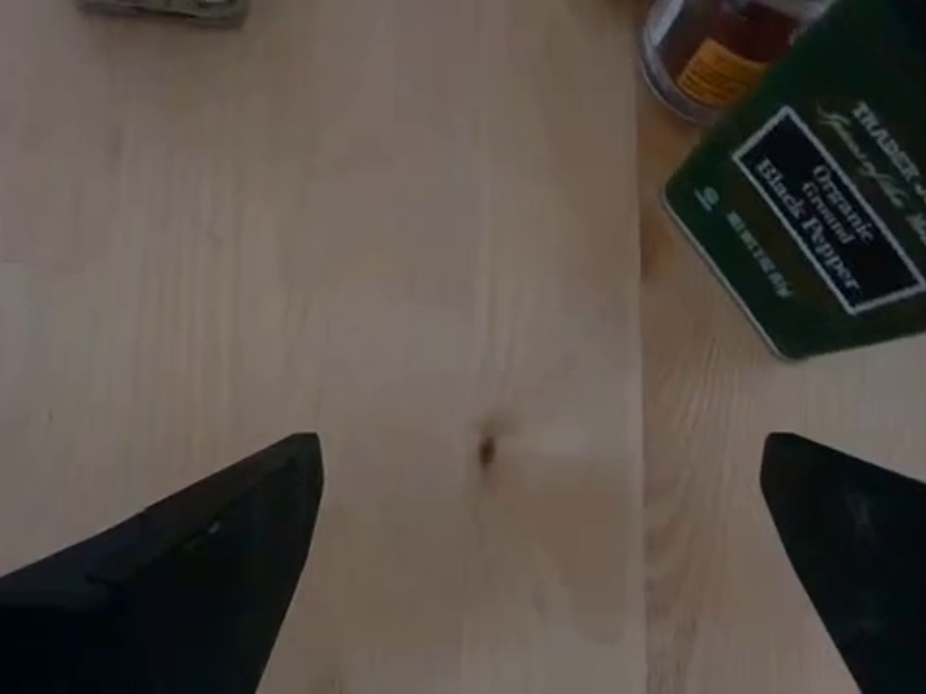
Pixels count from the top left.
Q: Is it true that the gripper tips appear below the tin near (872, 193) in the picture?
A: Yes.
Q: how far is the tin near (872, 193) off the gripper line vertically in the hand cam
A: In the wrist view, the vertical jog that puts the tool tip in line with the tin near (872, 193) is 4.4 centimetres up.
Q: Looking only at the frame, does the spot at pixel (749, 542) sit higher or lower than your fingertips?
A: The spot at pixel (749, 542) is lower in the frame.
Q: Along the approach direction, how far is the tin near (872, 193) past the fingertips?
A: The forward offset of the tin near (872, 193) from the gripper's fingertips along the tool axis is 1.7 centimetres.
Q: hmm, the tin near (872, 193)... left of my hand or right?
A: To grasp the tin near (872, 193), the jaws have to slide right.
